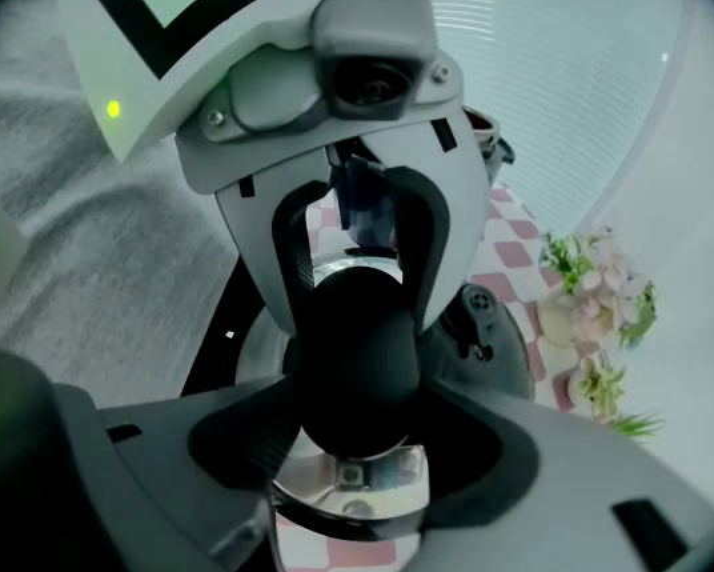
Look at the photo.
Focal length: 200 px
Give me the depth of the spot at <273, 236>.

3.8 in

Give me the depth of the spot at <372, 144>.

3.0 in

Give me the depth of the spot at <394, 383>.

2.6 in

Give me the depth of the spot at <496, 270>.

12.9 in

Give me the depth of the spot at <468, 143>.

2.9 in

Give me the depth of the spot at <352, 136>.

2.8 in

